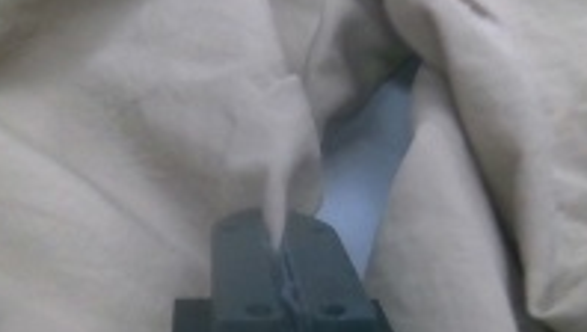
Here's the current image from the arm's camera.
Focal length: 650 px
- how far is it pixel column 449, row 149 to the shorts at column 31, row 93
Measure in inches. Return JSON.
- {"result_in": 3.8}
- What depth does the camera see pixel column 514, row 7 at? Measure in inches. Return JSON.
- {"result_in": 7.3}
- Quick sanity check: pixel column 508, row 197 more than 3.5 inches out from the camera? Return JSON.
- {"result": true}
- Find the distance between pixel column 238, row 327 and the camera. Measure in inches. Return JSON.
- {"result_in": 2.9}
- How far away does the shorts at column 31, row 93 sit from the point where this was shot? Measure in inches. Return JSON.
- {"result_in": 5.8}
